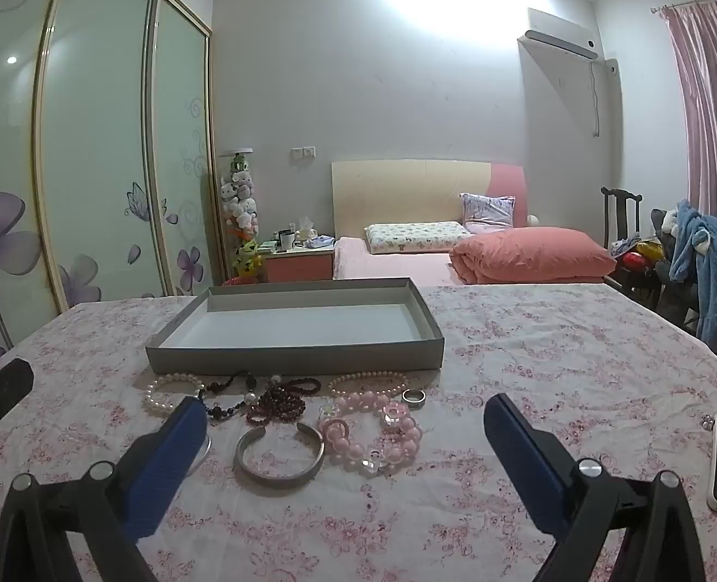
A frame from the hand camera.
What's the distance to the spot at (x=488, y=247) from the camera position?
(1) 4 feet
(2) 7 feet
1
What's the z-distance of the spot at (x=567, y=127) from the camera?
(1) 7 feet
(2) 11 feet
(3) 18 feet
1
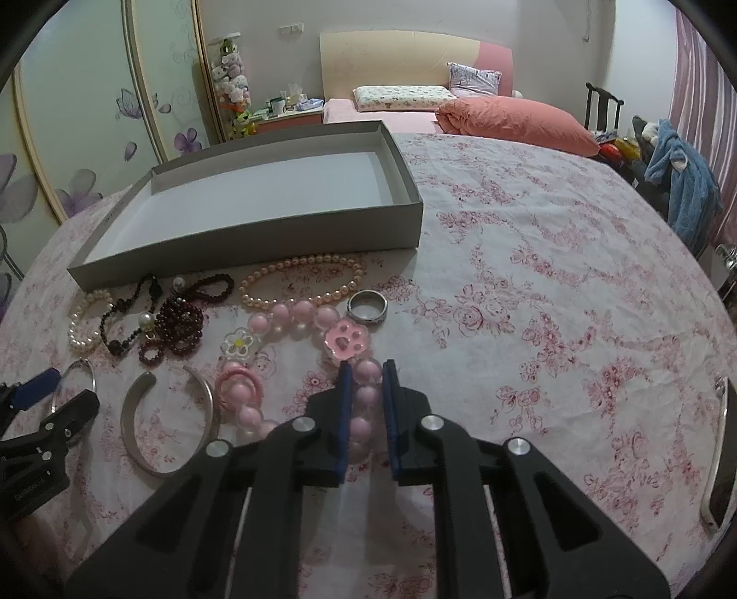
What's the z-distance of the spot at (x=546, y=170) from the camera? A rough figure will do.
1 foot
